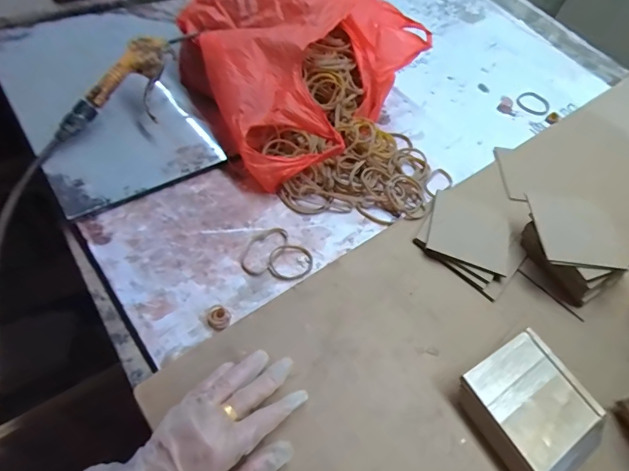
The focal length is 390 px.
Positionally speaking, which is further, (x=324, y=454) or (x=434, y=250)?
(x=434, y=250)

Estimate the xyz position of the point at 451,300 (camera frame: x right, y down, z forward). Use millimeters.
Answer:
(167, 79, 483)

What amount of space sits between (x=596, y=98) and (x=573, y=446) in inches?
27.49

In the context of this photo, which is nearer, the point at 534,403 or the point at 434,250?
the point at 534,403

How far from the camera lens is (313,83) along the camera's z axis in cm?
60.3

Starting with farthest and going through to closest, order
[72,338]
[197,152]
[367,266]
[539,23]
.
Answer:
[539,23] → [72,338] → [197,152] → [367,266]

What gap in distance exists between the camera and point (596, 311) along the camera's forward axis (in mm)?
505

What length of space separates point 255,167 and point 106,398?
0.55m

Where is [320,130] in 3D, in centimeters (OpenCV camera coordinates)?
(0.8, -14.1, 53.0)

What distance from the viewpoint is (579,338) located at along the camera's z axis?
48.2 cm

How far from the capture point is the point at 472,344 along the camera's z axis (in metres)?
0.46

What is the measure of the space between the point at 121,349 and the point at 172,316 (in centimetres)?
5.8

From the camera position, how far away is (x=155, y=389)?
36.8 centimetres

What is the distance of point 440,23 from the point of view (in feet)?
2.84

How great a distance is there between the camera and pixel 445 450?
38.6cm

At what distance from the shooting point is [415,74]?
74.2cm

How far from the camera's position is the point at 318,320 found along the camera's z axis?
1.409 ft

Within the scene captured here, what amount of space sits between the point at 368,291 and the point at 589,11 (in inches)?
66.19

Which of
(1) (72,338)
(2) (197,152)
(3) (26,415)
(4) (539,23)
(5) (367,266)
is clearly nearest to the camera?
(5) (367,266)

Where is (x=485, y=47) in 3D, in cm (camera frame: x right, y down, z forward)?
(35.8, -39.5, 82.7)

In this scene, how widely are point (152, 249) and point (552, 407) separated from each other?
452 millimetres

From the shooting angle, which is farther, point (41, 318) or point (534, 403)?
point (41, 318)

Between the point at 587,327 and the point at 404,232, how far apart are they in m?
0.25
